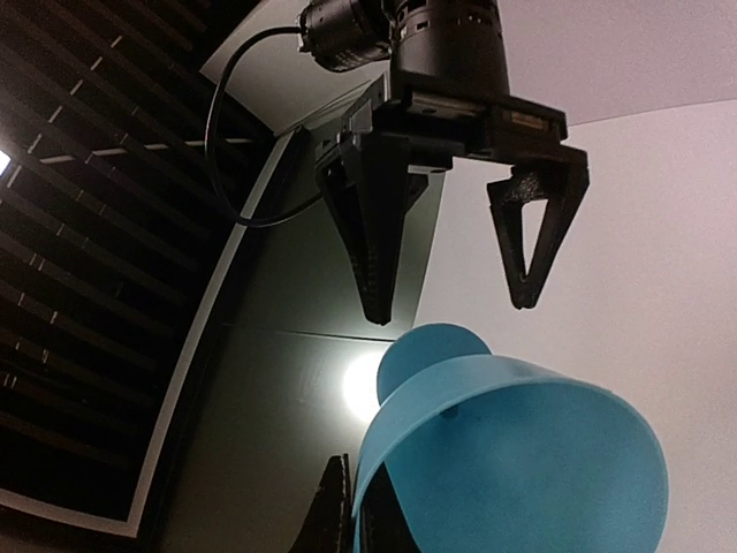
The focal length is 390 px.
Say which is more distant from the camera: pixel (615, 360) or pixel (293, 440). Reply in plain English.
Pixel (293, 440) is the farther one.
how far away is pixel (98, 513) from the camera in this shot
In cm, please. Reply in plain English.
Around 115.5 centimetres.
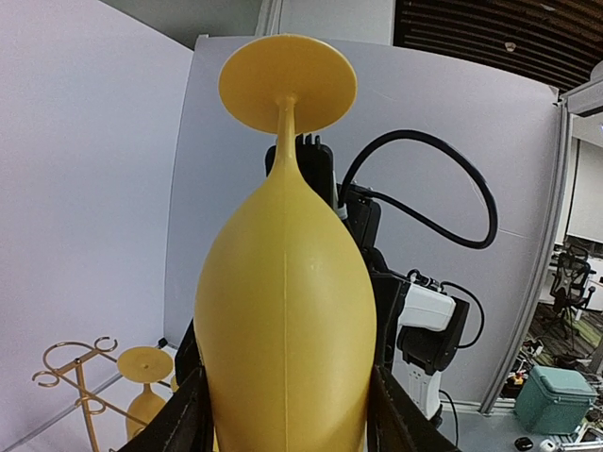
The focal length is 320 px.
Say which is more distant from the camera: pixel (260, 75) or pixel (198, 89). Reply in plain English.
Pixel (198, 89) is the farther one.
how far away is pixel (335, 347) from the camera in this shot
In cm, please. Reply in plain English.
Around 7.9 centimetres.
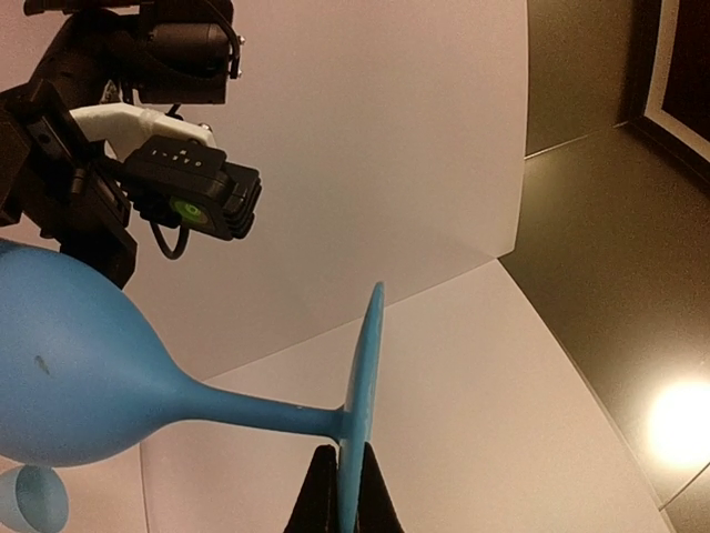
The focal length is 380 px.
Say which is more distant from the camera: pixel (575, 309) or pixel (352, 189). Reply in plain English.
Pixel (575, 309) is the farther one.
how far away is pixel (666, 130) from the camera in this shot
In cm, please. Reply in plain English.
Around 101.0 centimetres.
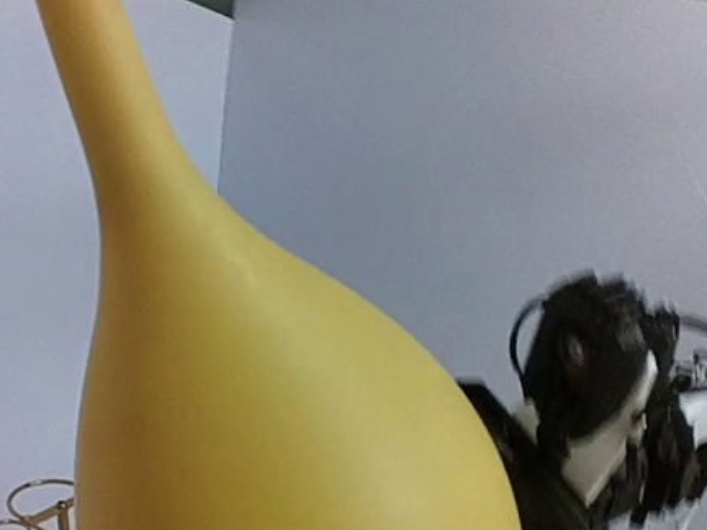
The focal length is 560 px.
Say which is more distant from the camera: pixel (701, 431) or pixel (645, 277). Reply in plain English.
Pixel (645, 277) is the farther one.
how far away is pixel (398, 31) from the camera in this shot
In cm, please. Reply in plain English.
Around 83.6 centimetres.
